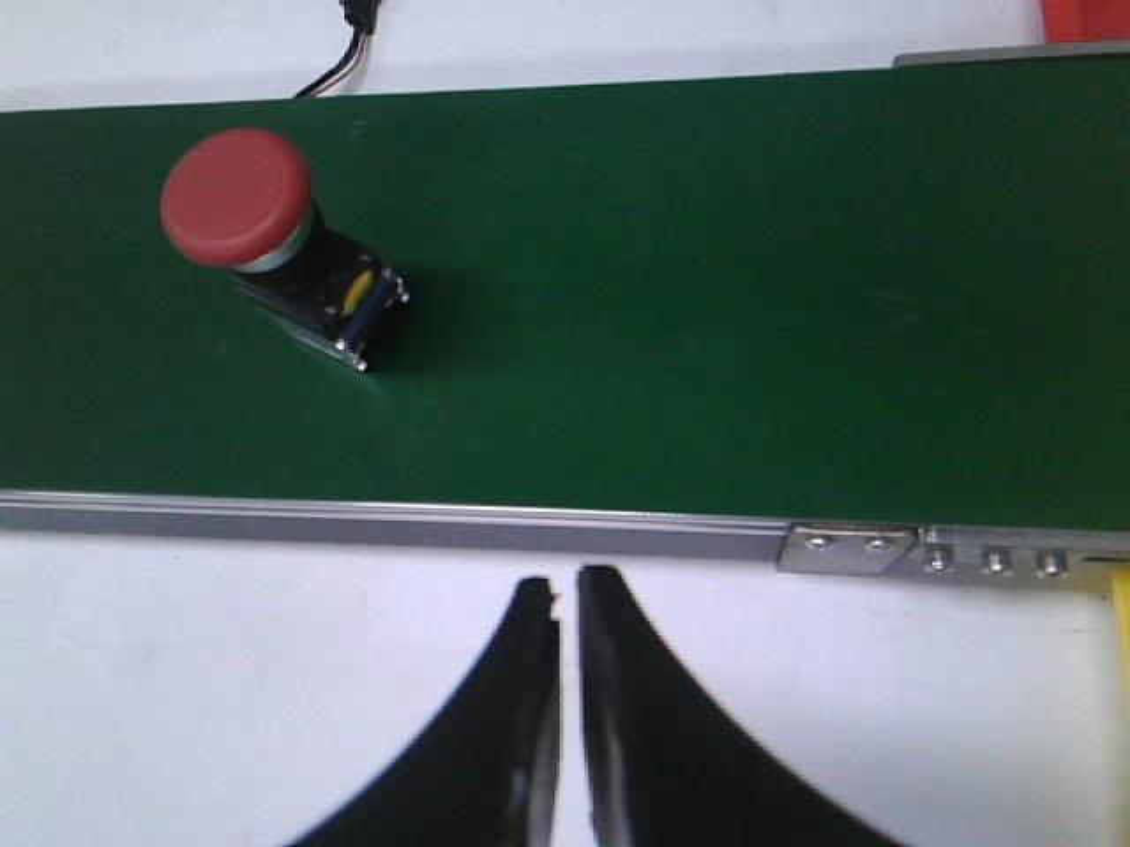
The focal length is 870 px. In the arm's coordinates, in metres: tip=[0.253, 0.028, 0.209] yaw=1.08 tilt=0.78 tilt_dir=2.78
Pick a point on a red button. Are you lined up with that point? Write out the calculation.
Red button: at (237, 193)
Spot straight below the gripper: (641, 712)
Offset right in the picture ≈ -0.082 m
Offset up in the picture ≈ 0.109 m
Picture right, in the arm's axes = (cos(yaw), sin(yaw)) = (cos(1.08), sin(1.08)) = (0.471, 0.882)
Picture up, in the arm's axes = (-sin(yaw), cos(yaw)) = (-0.882, 0.471)
Move = offset right · picture right + offset up · picture up = -0.082 · (0.471, 0.882) + 0.109 · (-0.882, 0.471) = (-0.135, -0.021) m
Target = tip + move = (0.253, 0.028) + (-0.135, -0.021) = (0.118, 0.007) m
Distance to move = √((-0.135)² + (-0.021)²) = 0.137 m
Lined up (within 0.02 m)? 0.137 ≥ 0.02, so no
